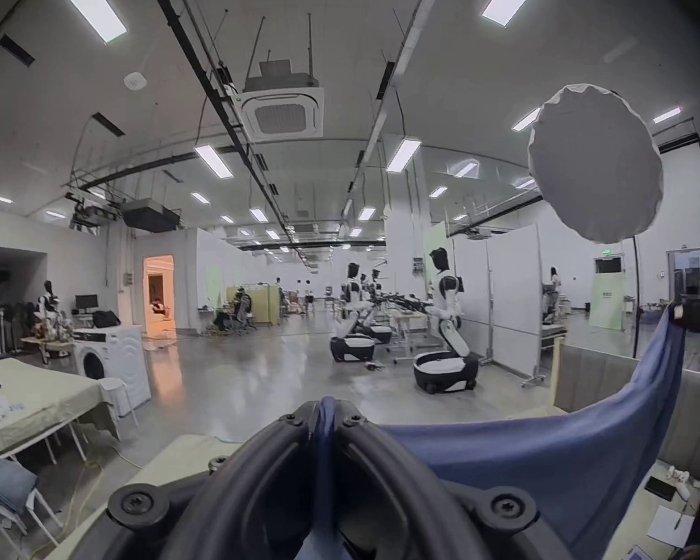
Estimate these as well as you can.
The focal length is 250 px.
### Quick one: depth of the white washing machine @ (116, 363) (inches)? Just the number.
60.8

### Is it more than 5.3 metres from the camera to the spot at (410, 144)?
no

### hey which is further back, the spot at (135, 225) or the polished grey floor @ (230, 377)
spot at (135, 225)

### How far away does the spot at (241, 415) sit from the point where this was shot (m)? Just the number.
2.006

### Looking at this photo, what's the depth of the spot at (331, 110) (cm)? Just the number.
513.5

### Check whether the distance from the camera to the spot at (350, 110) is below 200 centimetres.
no

